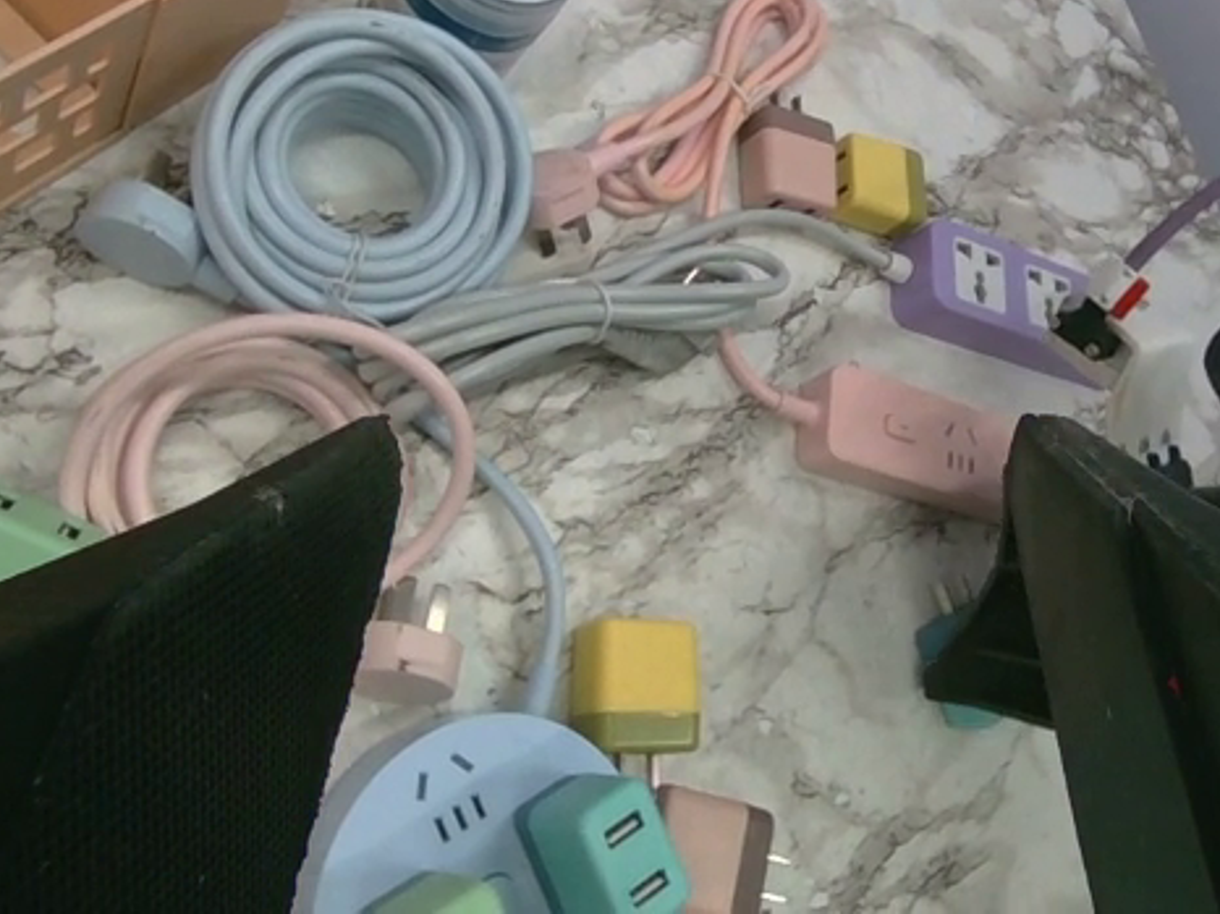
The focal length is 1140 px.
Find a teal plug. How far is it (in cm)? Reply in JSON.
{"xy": [590, 823], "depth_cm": 31.7}
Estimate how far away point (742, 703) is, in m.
0.44
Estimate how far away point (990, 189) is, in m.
0.64
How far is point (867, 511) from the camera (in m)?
0.51
